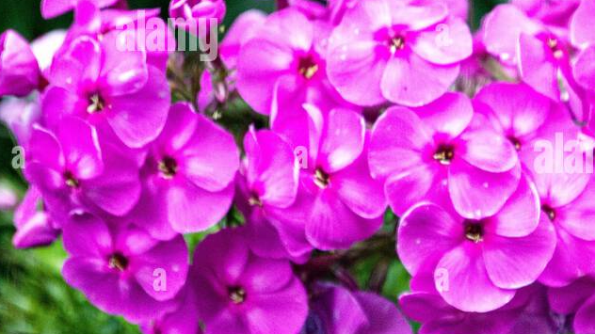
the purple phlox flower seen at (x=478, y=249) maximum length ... 1.1 in.
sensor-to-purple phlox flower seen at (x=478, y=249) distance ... 15.1 in.
